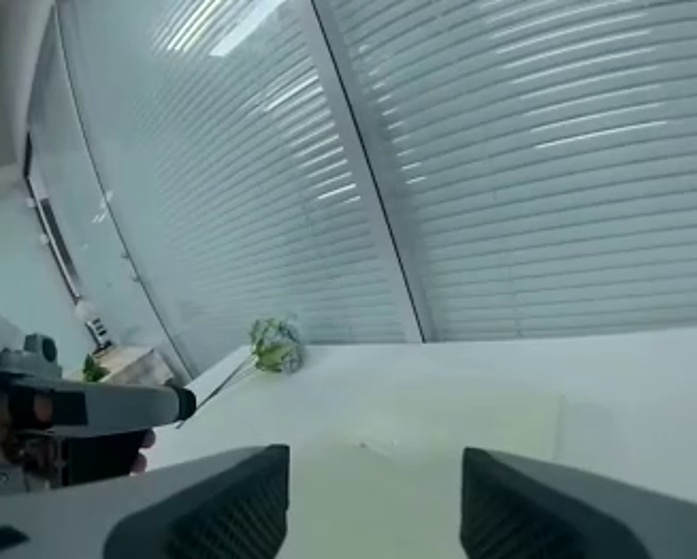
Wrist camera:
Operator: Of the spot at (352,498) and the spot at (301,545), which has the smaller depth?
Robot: the spot at (301,545)
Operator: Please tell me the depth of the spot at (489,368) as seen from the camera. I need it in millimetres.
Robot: 418 millimetres
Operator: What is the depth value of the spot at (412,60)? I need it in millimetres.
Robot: 400 millimetres
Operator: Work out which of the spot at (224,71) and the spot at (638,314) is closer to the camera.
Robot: the spot at (638,314)
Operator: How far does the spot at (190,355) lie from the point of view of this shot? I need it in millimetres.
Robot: 1166 millimetres
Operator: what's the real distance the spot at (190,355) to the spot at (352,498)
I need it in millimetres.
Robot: 1070 millimetres
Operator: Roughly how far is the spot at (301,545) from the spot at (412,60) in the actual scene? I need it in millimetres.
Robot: 596 millimetres
